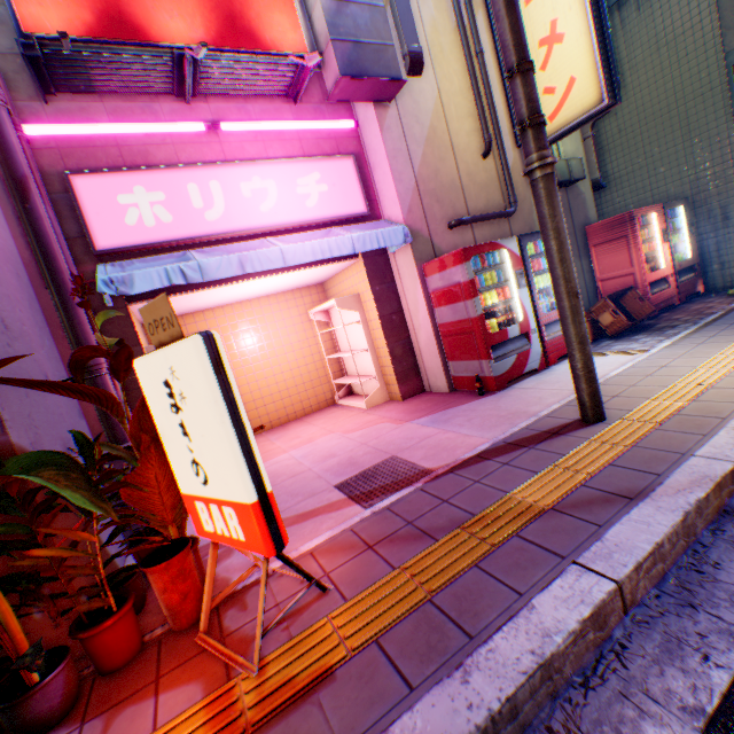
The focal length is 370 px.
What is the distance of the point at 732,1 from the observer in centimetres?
660

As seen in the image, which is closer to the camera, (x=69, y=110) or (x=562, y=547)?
(x=562, y=547)

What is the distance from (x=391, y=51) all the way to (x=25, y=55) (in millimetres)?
4152

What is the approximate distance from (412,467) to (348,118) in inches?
215

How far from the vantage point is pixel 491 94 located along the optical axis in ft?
20.5

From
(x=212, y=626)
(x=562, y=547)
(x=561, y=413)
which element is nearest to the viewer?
(x=562, y=547)

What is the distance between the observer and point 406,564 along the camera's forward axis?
2.27 meters

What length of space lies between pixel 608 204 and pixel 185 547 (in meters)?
11.2

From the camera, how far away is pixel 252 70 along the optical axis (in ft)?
15.4

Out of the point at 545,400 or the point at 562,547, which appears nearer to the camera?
the point at 562,547

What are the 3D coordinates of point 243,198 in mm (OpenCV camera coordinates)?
(-1673, -2280, 4980)

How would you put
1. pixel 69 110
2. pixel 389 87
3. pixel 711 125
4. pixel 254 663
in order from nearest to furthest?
pixel 254 663 < pixel 69 110 < pixel 389 87 < pixel 711 125

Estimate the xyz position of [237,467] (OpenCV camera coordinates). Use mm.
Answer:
(-638, 496, 1815)

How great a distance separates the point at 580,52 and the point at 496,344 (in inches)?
178

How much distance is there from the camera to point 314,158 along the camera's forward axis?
545cm

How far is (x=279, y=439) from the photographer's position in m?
6.17

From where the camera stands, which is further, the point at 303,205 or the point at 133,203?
the point at 303,205

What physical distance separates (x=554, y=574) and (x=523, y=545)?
27cm

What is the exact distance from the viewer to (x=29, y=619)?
221 centimetres

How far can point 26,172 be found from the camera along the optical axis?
133 inches

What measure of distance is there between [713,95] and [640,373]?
6.91 m

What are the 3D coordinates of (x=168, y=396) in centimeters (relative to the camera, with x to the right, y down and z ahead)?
(-111, 16, 205)

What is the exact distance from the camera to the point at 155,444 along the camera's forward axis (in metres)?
2.23
